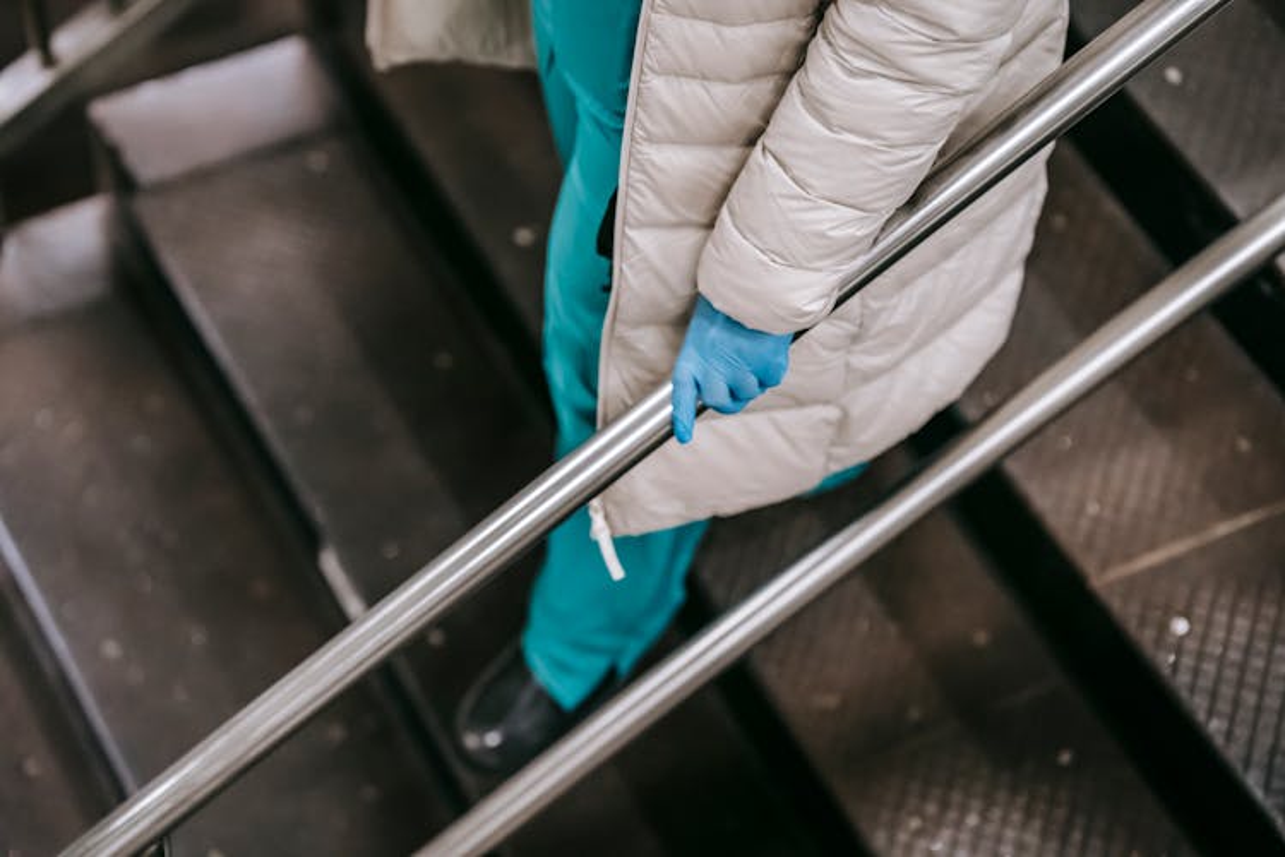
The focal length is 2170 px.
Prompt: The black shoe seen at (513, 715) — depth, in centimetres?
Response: About 265.4cm from the camera.

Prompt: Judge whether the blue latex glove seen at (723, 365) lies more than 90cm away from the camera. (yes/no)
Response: Yes.

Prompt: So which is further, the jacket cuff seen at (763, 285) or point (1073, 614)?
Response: point (1073, 614)

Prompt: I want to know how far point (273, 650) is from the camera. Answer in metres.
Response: I'd say 2.838m.

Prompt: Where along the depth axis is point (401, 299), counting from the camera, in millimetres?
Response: About 2972mm.

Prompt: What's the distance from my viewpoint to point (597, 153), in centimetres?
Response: The camera is 210.0cm from point (597, 153).

